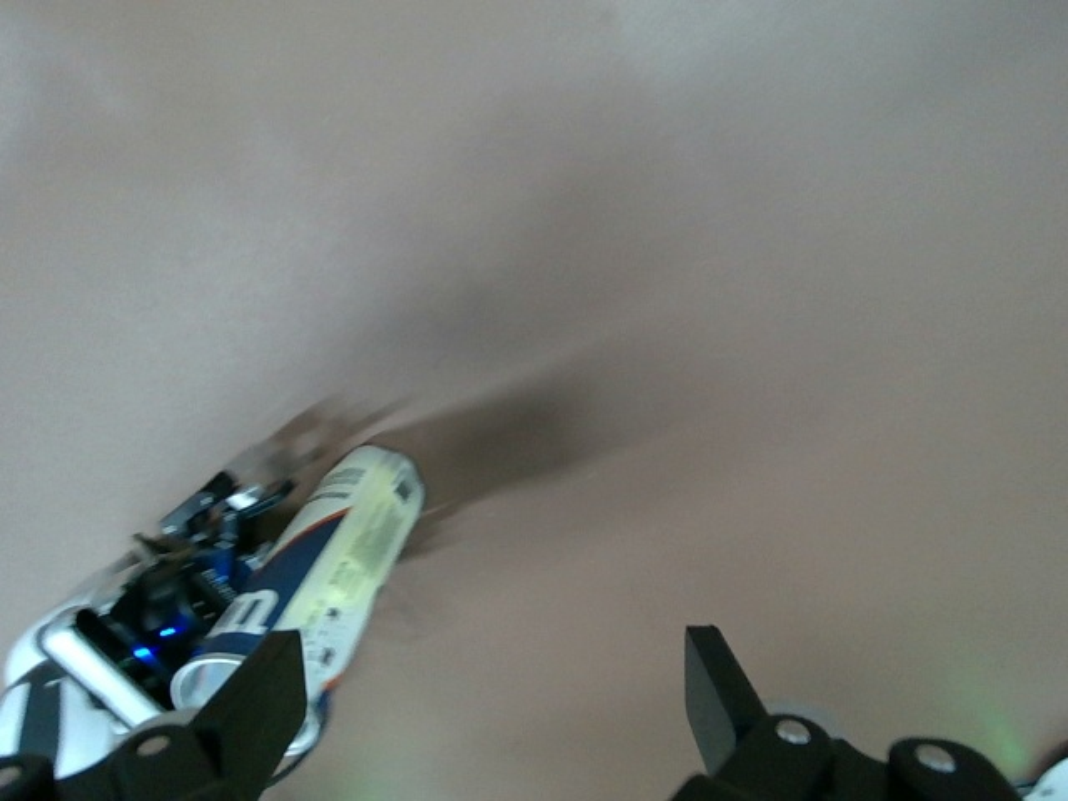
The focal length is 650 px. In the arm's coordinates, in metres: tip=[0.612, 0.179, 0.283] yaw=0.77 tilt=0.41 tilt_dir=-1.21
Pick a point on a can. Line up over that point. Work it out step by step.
Can: at (327, 566)
Where the gripper would land: (592, 288)
Error right in the picture ~ -0.139 m
Error up in the picture ~ -0.132 m
Picture right, in the arm's axes = (cos(yaw), sin(yaw)) = (cos(0.77), sin(0.77)) = (0.718, 0.696)
Picture up, in the arm's axes = (-sin(yaw), cos(yaw)) = (-0.696, 0.718)
Move = error right * picture right + error up * picture up = -0.139 * (0.718, 0.696) + (-0.132) * (-0.696, 0.718) = (-0.008, -0.192) m
New position = tip + move = (0.612, 0.179) + (-0.008, -0.192) = (0.604, -0.013) m
Distance to move = sqrt((-0.008)**2 + (-0.192)**2) = 0.192 m
Lined up before the move (within 0.02 m)? 0.192 >= 0.02, so no
